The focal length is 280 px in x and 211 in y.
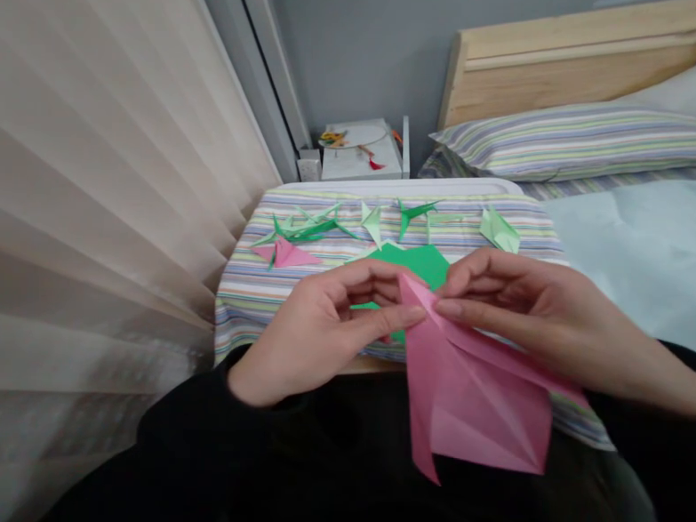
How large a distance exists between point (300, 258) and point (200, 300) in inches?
6.99

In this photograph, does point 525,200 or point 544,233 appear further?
point 525,200

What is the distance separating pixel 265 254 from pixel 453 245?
0.984 ft

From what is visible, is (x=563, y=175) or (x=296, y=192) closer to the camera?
(x=296, y=192)

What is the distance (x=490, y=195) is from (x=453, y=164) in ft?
1.98

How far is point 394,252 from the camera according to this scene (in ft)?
1.45

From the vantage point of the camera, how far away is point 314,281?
0.588 ft

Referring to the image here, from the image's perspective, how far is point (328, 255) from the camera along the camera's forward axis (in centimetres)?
44.4

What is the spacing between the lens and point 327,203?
1.727ft

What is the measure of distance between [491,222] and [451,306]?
334 millimetres

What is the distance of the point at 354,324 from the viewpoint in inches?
6.82

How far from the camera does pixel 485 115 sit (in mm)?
1002

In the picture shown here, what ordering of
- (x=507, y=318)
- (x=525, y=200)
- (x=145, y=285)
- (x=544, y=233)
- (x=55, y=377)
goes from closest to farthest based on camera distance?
(x=507, y=318) < (x=55, y=377) < (x=145, y=285) < (x=544, y=233) < (x=525, y=200)

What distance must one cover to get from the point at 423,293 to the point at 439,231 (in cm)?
31.2

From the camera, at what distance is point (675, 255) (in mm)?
481

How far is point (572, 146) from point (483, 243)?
1.988 feet

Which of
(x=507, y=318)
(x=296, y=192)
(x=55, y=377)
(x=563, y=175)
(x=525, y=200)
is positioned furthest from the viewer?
(x=563, y=175)

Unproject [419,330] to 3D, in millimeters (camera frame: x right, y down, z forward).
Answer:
(45, 58, 187)

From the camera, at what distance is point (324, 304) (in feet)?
0.58

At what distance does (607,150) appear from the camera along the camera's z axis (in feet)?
2.46

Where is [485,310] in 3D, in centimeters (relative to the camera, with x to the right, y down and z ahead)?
(8.0, 3.8, 17.4)

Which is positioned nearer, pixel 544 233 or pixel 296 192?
pixel 544 233

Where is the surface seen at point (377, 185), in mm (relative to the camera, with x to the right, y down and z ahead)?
(61, -207, 569)
